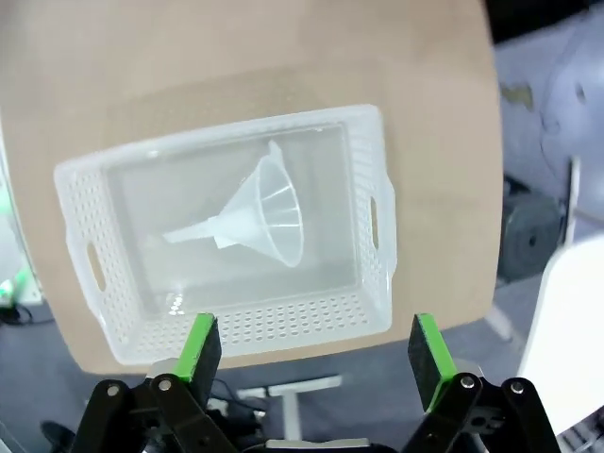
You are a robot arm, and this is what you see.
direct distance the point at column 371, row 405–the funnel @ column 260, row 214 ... 164.1 centimeters
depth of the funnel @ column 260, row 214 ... 34.9 centimeters
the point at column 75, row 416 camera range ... 148.7 centimeters
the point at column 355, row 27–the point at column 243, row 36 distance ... 11.4 centimeters
